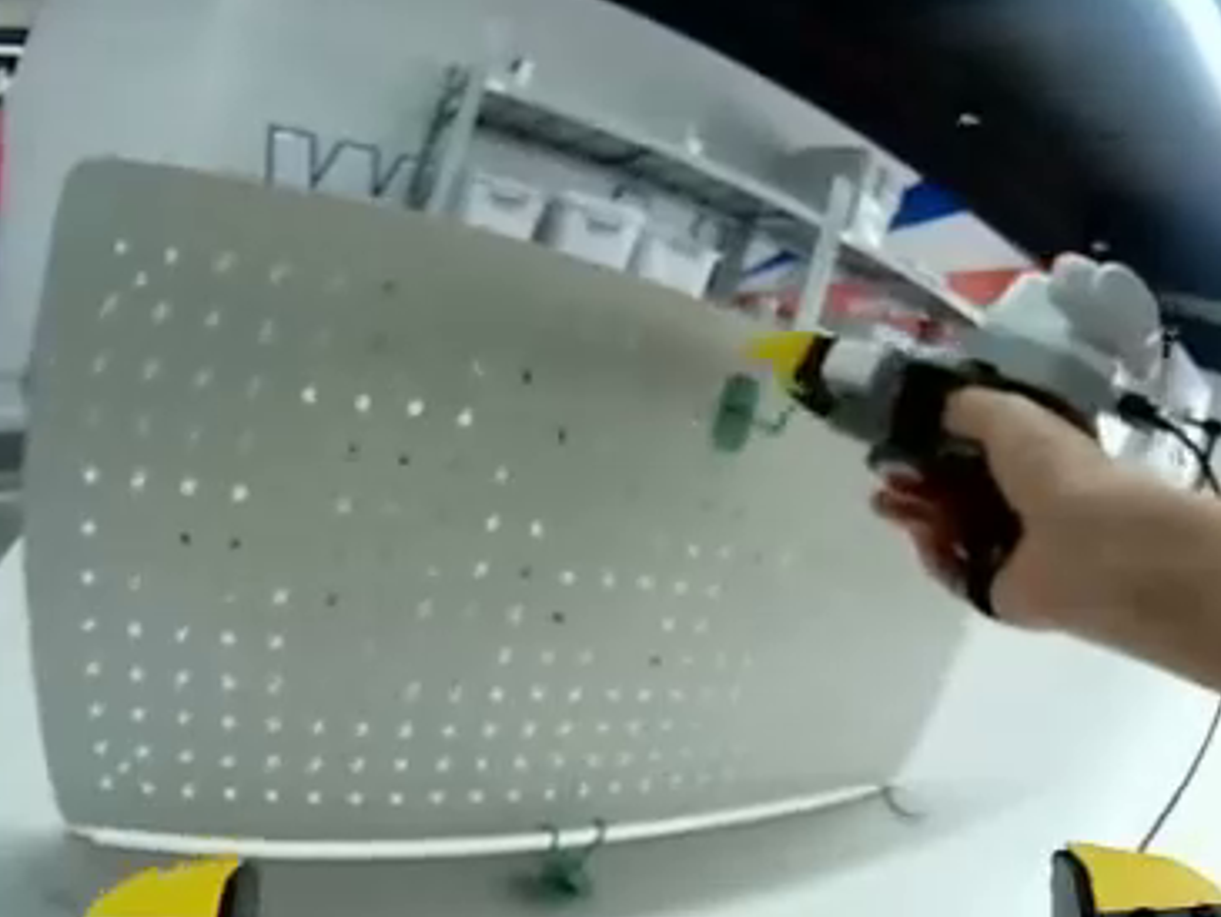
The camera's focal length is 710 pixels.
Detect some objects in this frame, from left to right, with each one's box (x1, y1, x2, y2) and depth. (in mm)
white pegboard: [27, 161, 963, 850]; 323 mm
metal wall shelf: [415, 67, 980, 325]; 1827 mm
white storage bin: [462, 171, 545, 238]; 2003 mm
green hook: [522, 820, 609, 904]; 435 mm
white storage bin: [539, 191, 646, 271]; 2149 mm
white storage bin: [636, 234, 719, 295]; 2324 mm

